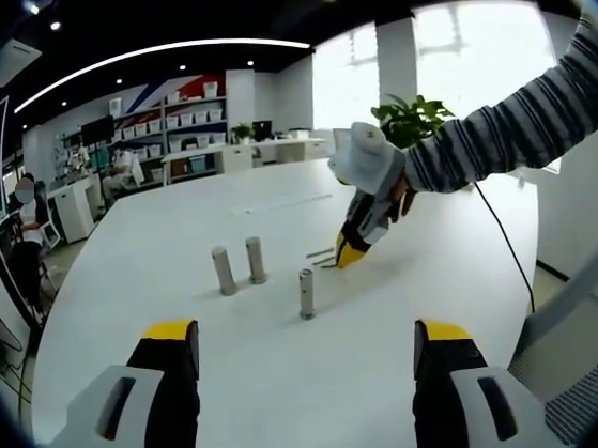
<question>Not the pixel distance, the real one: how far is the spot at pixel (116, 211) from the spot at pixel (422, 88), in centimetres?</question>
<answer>305.1 centimetres.</answer>
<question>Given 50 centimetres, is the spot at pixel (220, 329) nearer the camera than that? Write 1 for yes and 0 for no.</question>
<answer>1</answer>
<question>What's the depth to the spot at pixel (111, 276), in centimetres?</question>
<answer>30.5 centimetres.</answer>
